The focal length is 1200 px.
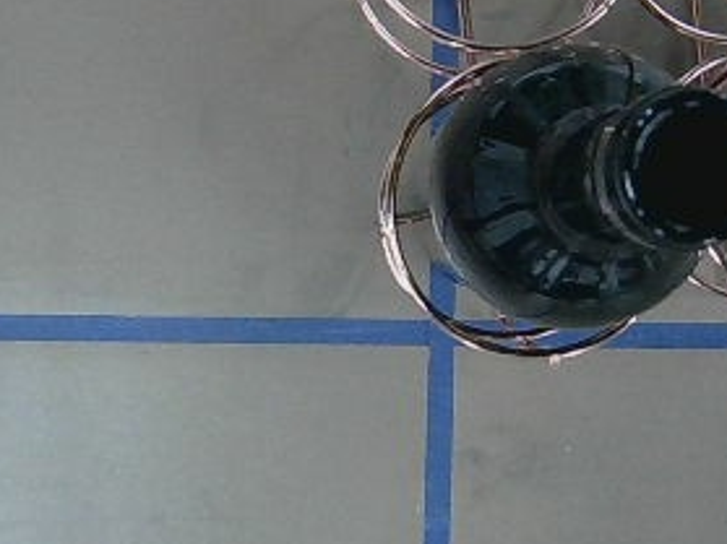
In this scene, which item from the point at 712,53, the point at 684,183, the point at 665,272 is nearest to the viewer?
the point at 684,183

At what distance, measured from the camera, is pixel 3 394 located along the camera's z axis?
1.496 feet

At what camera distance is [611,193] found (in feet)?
0.691

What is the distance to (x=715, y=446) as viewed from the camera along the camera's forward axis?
45.9 centimetres

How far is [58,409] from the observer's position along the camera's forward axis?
0.456m

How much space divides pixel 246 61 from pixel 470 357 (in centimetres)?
14.0

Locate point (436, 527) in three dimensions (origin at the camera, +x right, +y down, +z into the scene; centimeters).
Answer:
(2.8, 9.7, 45.9)

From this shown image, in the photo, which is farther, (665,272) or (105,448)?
(105,448)

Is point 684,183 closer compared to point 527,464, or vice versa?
point 684,183

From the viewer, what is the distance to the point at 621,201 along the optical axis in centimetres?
20.7

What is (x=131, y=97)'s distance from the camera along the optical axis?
452 mm

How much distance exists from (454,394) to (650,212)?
25.9cm

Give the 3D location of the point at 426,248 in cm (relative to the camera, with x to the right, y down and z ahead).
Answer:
(2.4, -0.9, 45.5)

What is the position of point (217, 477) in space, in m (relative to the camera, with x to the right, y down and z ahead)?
(-0.055, 0.078, 0.458)

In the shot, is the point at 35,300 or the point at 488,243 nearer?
the point at 488,243

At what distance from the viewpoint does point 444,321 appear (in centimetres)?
42.1

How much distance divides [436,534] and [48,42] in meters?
0.237

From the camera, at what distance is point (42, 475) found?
457 millimetres

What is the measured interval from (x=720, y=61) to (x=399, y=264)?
129mm

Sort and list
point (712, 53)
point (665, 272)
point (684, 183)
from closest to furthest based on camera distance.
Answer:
point (684, 183)
point (665, 272)
point (712, 53)

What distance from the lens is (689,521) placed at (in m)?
0.460

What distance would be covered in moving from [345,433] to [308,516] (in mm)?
35

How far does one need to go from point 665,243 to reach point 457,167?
10.6 centimetres
